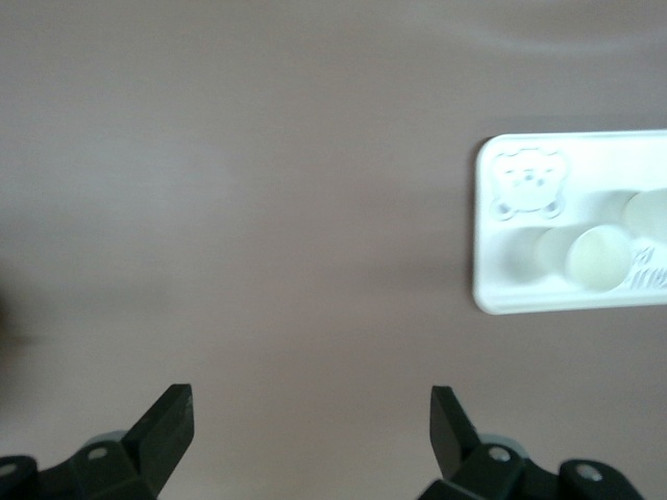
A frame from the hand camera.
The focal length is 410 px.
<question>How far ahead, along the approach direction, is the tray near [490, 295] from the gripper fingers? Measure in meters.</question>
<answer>0.352 m.</answer>
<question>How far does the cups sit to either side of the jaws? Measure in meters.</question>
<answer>Right by 0.299 m.</answer>
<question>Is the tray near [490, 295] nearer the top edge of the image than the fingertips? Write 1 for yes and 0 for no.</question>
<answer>1.</answer>
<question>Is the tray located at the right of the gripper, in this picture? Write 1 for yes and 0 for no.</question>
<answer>1</answer>
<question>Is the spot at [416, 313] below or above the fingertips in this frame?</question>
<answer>Above.</answer>
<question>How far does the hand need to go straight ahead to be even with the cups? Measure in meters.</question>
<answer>0.281 m.</answer>
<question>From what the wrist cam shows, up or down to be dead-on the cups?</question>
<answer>Up.</answer>
